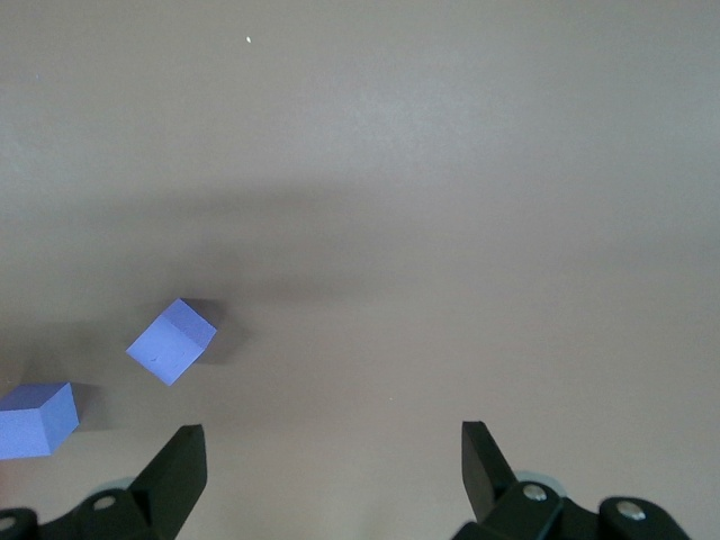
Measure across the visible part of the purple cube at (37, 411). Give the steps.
Real span ≈ 8.4 cm
Edges: (36, 384), (40, 455)
Span in the image = √((40 − 36)² + (455 − 384)²) = 71 px
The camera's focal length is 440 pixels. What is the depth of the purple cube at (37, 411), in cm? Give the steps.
Depth = focal length × real span ÷ span in the image = 440 × 8.4 ÷ 71 = 52.1 cm
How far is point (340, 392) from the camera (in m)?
0.562
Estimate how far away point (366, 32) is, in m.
0.459
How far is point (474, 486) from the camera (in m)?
0.131
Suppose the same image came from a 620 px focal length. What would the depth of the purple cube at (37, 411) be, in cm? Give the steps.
Depth = focal length × real span ÷ span in the image = 620 × 8.4 ÷ 71 = 73.4 cm
